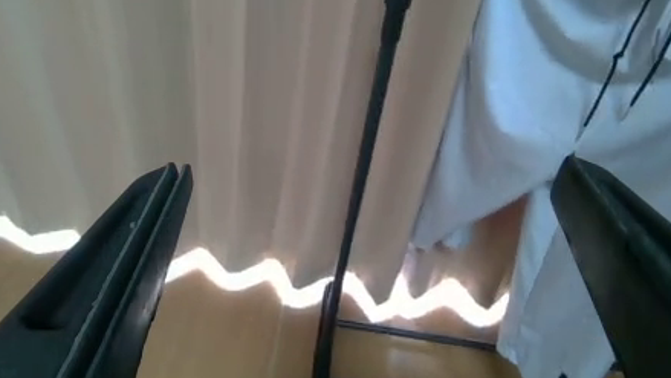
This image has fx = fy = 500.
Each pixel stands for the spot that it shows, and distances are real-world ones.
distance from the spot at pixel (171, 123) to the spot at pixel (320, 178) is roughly 33.6 centimeters
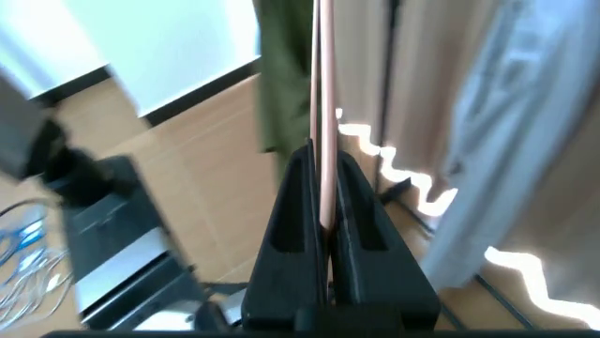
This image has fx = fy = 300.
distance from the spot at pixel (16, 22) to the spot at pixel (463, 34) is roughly 222.1 centimeters
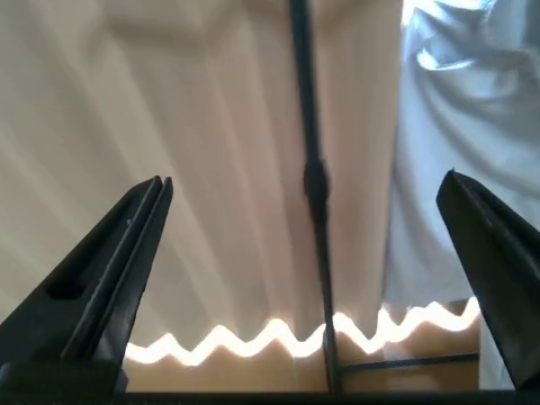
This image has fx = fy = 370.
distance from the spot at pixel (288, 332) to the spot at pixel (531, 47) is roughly 104.2 centimeters
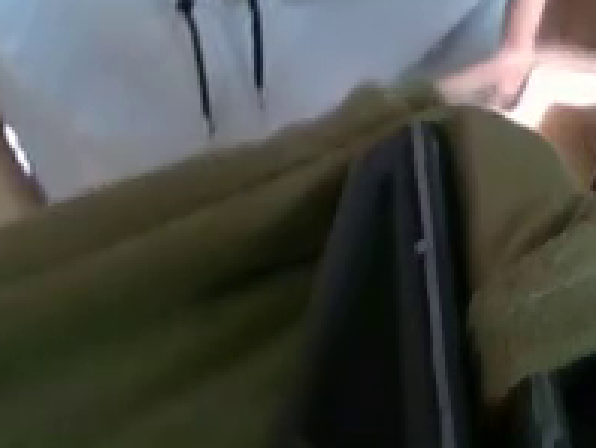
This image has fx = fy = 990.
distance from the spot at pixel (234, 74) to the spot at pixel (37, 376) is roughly 42.3 centimeters
